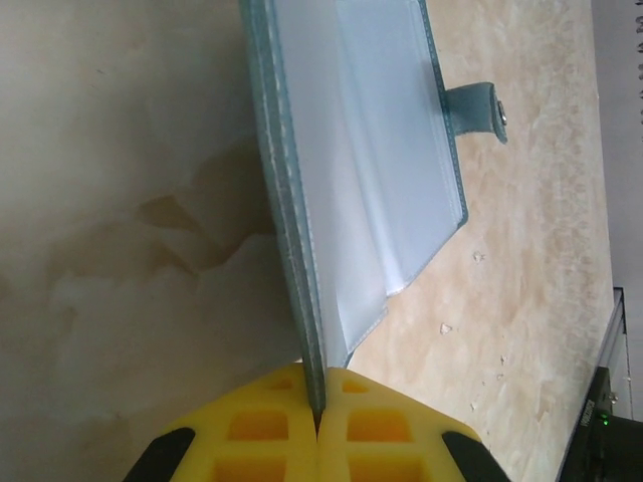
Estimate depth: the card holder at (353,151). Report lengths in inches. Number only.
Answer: 5.0
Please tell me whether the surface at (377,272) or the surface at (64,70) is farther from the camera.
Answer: surface at (377,272)
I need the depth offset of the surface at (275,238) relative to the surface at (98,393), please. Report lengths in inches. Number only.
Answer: 1.3
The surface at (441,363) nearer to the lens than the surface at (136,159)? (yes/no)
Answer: No.
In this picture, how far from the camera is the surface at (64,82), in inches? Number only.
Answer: 3.0
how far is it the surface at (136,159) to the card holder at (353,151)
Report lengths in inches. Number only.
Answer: 2.6
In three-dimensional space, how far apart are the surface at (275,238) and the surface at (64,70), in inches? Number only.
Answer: 2.4
